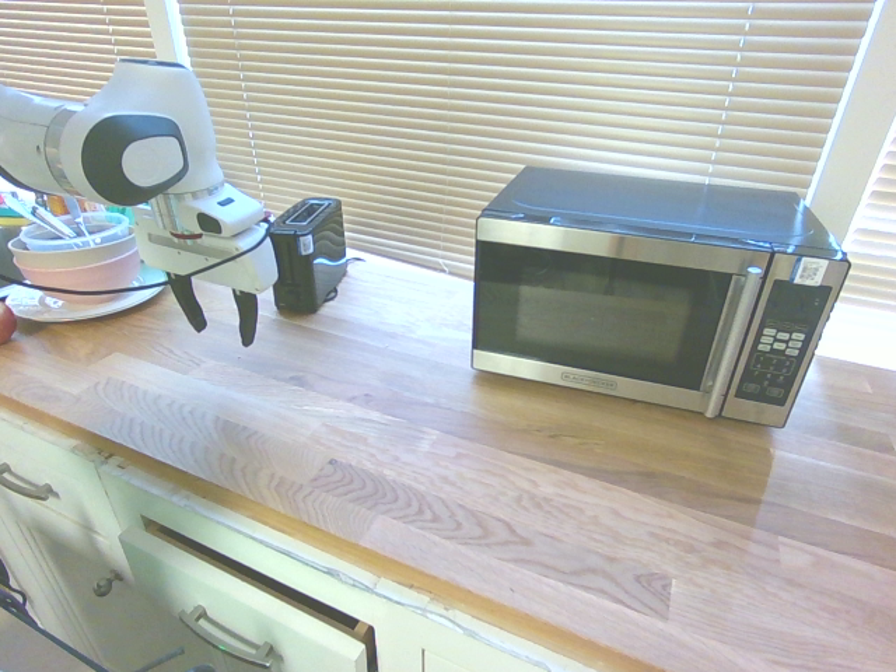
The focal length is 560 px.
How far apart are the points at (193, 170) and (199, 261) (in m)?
0.120
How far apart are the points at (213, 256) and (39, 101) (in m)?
0.218
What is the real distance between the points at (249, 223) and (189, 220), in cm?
6.5
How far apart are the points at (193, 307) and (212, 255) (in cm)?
12.1
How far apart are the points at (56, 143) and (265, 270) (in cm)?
23.1
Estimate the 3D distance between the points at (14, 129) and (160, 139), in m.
0.132
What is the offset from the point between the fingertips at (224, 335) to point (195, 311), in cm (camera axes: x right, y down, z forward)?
-3.8, -3.3, -0.7
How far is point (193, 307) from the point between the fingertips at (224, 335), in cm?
5.5
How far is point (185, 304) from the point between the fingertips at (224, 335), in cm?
6.4
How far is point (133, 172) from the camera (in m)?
0.525
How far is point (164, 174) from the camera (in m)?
0.554
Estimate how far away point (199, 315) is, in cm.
76.9
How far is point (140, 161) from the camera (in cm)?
52.8
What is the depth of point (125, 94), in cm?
53.2
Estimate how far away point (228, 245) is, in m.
0.640
